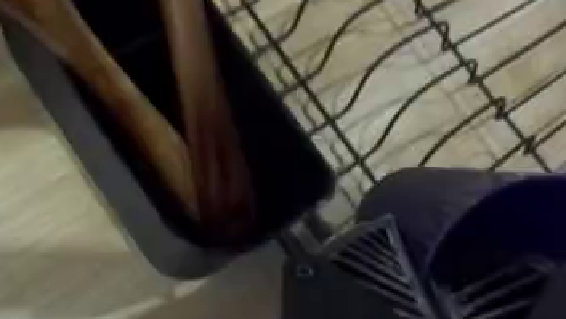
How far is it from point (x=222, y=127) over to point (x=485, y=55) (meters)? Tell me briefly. The distance from point (x=222, y=127) to point (x=485, y=55) is 0.269 m.
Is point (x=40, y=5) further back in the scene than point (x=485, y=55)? no
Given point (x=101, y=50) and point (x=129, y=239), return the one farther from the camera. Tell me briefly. Out of point (x=101, y=50) and point (x=129, y=239), the one further from the camera is point (x=129, y=239).
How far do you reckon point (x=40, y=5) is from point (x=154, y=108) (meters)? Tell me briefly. Taking depth into account, point (x=40, y=5) and point (x=154, y=108) are 0.053 m apart.
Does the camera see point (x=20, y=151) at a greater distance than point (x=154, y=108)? yes
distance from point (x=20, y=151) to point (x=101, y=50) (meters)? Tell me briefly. From point (x=20, y=151) to point (x=101, y=50) it is 0.133 m.
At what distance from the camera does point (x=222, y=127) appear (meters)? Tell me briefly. Measured from the camera, point (x=222, y=127) is 0.208 m away.
